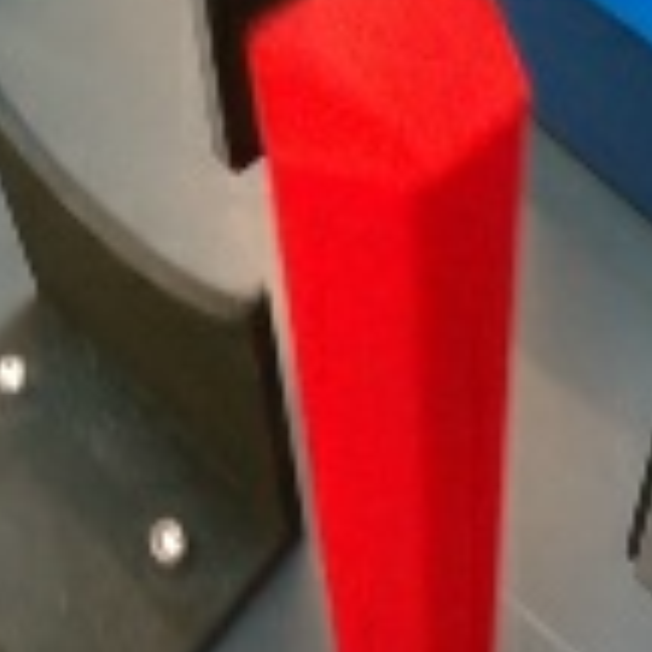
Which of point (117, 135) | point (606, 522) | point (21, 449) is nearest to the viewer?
point (606, 522)

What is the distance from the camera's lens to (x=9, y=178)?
0.297 m

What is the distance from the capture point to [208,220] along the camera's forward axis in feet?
1.158

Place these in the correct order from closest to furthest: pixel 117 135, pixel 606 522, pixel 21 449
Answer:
pixel 606 522 < pixel 21 449 < pixel 117 135

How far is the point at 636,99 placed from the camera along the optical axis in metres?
0.316

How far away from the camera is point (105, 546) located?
27.3 centimetres

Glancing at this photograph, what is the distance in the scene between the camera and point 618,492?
273 mm

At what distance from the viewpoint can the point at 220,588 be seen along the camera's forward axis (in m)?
0.261

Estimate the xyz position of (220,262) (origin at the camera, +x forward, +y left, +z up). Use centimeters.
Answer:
(34.1, 3.6, 1.6)

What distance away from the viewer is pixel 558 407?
0.956 feet

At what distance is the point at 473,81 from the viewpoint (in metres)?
0.130

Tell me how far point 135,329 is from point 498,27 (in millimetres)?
165

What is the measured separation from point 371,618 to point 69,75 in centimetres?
27.7

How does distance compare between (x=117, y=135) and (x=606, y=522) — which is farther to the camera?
(x=117, y=135)

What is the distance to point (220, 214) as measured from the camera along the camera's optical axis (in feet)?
1.159

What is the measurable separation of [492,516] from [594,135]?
0.637 feet

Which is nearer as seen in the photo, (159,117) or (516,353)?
(516,353)

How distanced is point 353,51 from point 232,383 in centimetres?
12.2

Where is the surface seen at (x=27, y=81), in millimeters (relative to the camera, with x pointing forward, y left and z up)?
(407, 121, 73)

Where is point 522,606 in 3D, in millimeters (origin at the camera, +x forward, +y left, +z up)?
(256, -55, -59)

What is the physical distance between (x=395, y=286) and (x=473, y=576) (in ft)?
0.219

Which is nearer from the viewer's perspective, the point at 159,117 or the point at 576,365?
the point at 576,365
